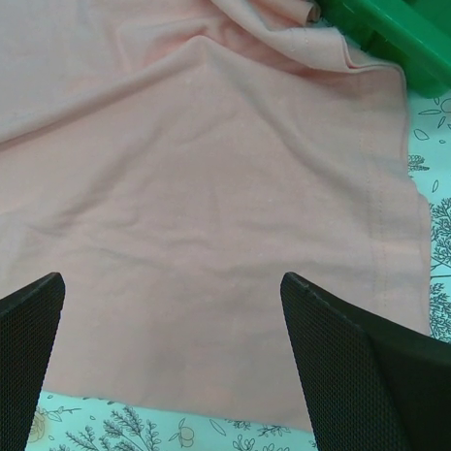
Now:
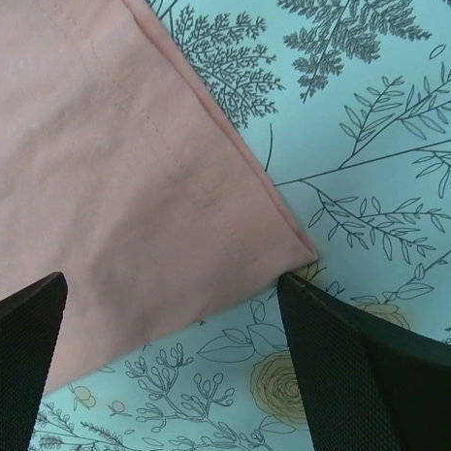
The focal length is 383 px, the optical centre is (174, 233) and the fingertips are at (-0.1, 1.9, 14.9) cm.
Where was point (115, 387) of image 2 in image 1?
[216, 445]
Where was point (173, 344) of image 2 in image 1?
[283, 445]
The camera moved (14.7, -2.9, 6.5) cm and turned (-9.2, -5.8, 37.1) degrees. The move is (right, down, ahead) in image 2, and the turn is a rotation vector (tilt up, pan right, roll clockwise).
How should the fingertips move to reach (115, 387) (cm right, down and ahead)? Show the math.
Match in image 1: (216, 445)
Lens distortion: small
Corrected for the turn = (216, 445) rotated by (9.2, 5.8, -37.1) degrees = (347, 303)
Parallax in x = 347 - 115 = 232 px
Pixels from centre = 347 - 174 = 173 px
Depth = (focal length * move right - pixels from centre * move ahead) / parallax = (383 * 14.7 - 173 * 6.5) / 232 = (5630.1 - 1124.5) / 232 = 4505.6 / 232 = 19.4 cm
Right of the camera = (x - centre x) * depth / focal length = (115 - 174) * 19.4 / 383 = -3.0 cm
Down from the camera = (y - centre y) * depth / focal length = (387 - 233) * 19.4 / 383 = 7.8 cm
From the fingertips = (right, down, depth) - fingertips = (-3.0, 7.8, 19.4) - (-0.1, 1.9, 14.9) = (-2.9, 5.9, 4.5) cm
If I closed now, would that point be between the fingertips? no
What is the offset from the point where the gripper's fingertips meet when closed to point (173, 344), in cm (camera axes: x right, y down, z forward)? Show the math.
Match in image 1: (283, 445)
Lens distortion: small
Corrected for the turn = (283, 445) rotated by (9.2, 5.8, -37.1) degrees = (404, 266)
Parallax in x = 404 - 173 = 231 px
Pixels from centre = 404 - 174 = 230 px
Depth = (focal length * move right - pixels from centre * move ahead) / parallax = (383 * 14.7 - 230 * 6.5) / 231 = (5630.1 - 1495) / 231 = 4135.1 / 231 = 17.9 cm
Right of the camera = (x - centre x) * depth / focal length = (173 - 174) * 17.9 / 383 = 0.0 cm
Down from the camera = (y - centre y) * depth / focal length = (344 - 233) * 17.9 / 383 = 5.2 cm
From the fingertips = (right, down, depth) - fingertips = (0.0, 5.2, 17.9) - (-0.1, 1.9, 14.9) = (0.1, 3.3, 3.0) cm
If I closed now, would that point be between the fingertips? no
